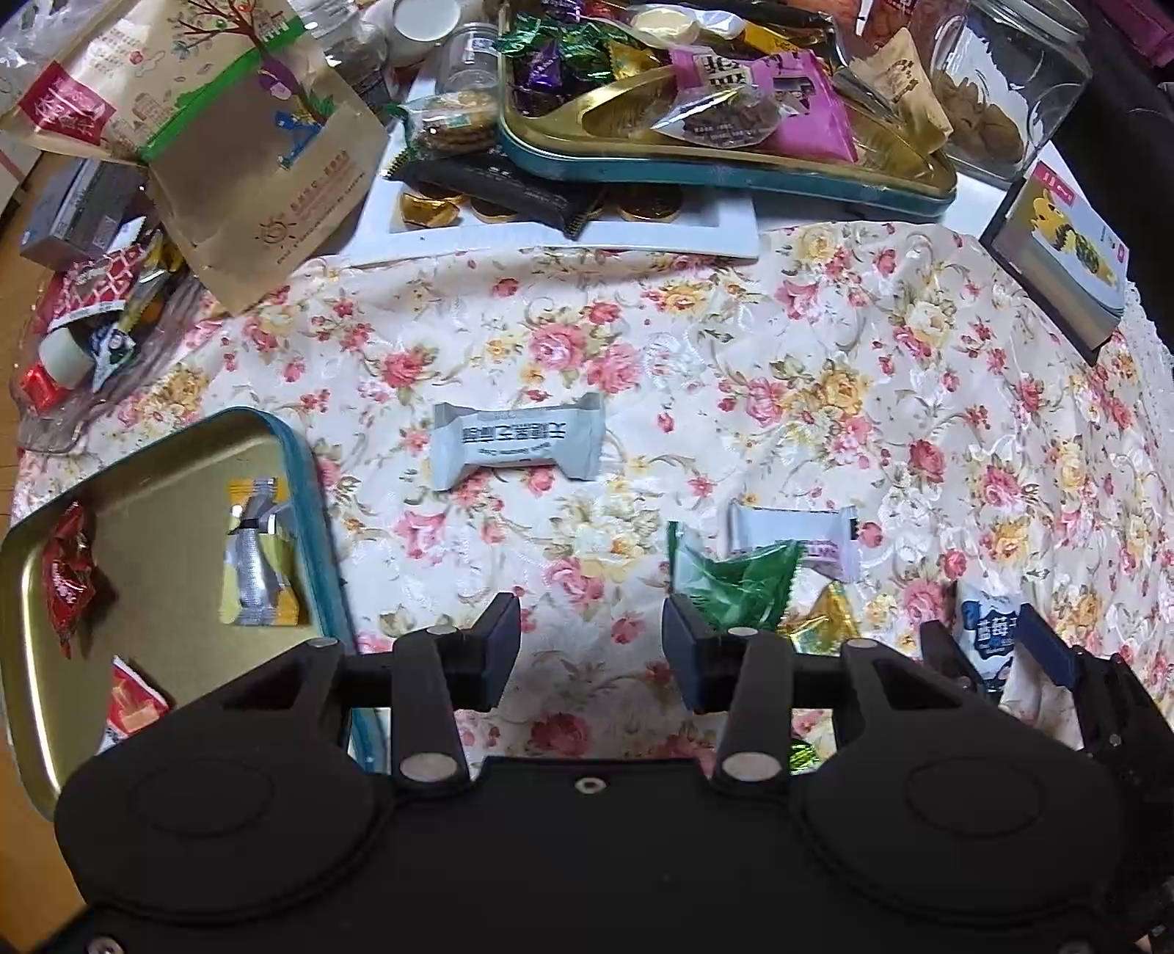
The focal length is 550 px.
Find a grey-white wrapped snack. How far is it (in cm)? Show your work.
Position in the image: (518, 448)
Edge pixels: (428, 448), (604, 435)
Size in the image = sqrt((604 - 428)**2 + (448 - 435)**2) = 176 px
True size ~ 7.9 cm
Depth = focal length * true size / size in the image = 550 * 7.9 / 176 = 24.7 cm
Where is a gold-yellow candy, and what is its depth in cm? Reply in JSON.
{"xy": [822, 624], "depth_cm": 21.7}
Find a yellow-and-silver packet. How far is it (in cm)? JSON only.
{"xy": [257, 566], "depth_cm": 21.8}
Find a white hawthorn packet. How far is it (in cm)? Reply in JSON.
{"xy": [783, 526], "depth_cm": 22.6}
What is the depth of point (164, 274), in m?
0.24
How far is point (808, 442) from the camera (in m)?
0.25
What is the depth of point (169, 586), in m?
0.23
